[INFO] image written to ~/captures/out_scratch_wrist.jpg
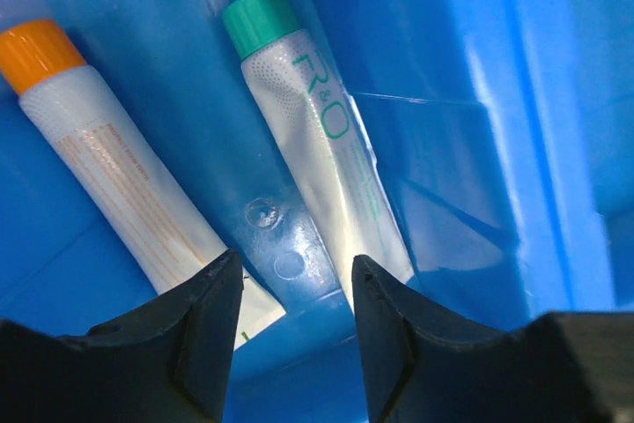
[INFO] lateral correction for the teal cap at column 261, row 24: left: 1.3 centimetres
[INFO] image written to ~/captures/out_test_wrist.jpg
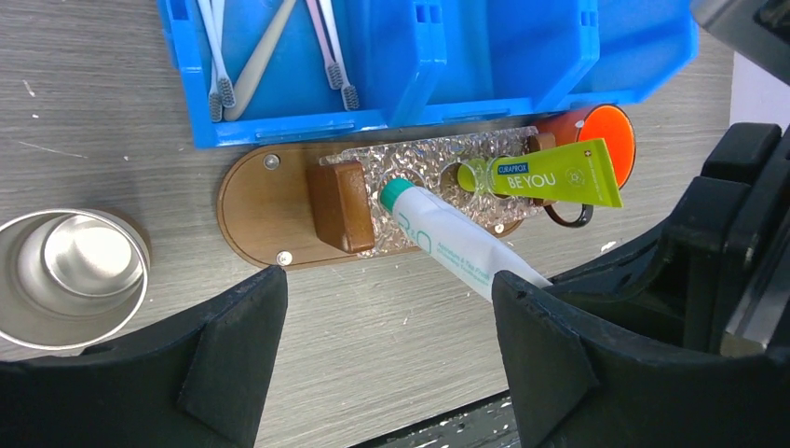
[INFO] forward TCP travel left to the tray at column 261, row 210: 12.7 centimetres
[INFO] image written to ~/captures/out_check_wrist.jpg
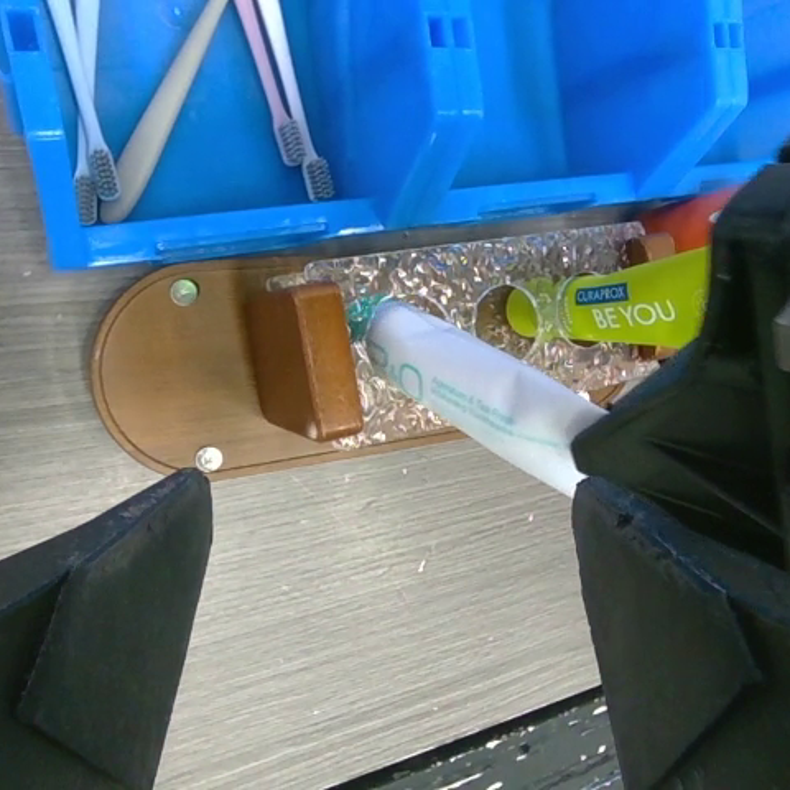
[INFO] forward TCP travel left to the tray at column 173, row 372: 13.1 centimetres
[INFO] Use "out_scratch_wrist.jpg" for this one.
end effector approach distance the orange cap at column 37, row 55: 4.9 centimetres
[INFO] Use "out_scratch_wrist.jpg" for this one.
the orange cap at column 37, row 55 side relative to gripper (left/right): left
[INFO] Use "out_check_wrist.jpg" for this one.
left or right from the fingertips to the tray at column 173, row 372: left
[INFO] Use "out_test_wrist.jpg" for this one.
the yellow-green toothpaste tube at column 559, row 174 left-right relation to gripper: right
